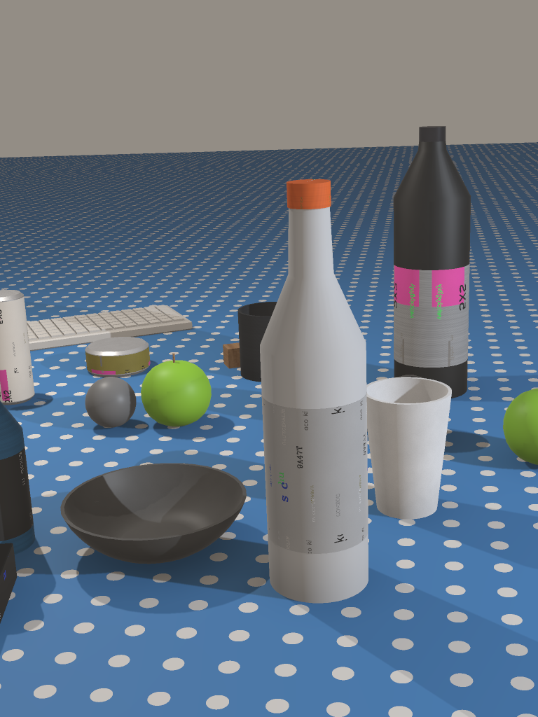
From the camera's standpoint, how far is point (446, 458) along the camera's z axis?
3.156ft

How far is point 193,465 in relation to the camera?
863 mm

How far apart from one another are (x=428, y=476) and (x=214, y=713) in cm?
31.2

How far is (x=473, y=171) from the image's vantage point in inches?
146.46

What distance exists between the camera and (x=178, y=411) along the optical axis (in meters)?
1.048

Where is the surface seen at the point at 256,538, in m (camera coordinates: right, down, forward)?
(-0.010, 0.151, 0.810)

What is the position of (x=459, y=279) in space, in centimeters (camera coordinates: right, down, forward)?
(21.8, -9.1, 110.5)

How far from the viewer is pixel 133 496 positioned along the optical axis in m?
0.855

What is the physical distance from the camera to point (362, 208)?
2.817 meters

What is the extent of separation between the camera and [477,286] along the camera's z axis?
1.728 meters

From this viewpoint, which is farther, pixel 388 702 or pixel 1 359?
pixel 1 359

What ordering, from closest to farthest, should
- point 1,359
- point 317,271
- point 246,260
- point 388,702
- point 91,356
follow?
1. point 388,702
2. point 317,271
3. point 1,359
4. point 91,356
5. point 246,260

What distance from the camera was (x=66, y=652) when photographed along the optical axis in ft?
2.156

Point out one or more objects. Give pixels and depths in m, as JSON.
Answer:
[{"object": "ball", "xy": [111, 402], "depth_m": 1.057}, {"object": "bowl", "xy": [154, 510], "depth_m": 0.851}]

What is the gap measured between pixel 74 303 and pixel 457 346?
82.5 cm

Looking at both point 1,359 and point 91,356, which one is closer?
point 1,359

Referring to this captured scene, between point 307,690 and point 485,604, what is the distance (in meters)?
0.163

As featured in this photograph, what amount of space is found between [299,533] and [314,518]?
1.7 cm
